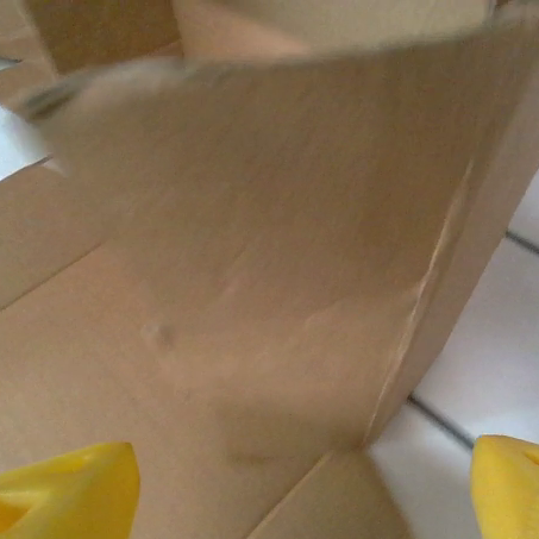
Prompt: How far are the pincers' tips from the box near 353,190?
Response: 0.057 m

